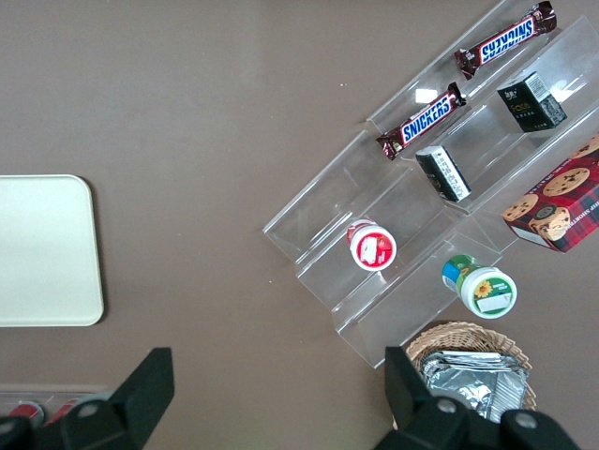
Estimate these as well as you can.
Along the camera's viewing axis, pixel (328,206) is 60.5 centimeters out.
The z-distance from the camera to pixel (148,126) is 59.3 centimeters.
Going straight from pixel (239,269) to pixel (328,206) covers 18.2 centimeters.
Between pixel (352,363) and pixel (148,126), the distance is 52.3 centimeters.
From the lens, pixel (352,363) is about 65.4 centimeters away.
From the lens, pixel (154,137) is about 59.5 centimeters away.
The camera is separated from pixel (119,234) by 62.4 centimeters.
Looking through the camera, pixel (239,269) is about 62.6 centimeters away.
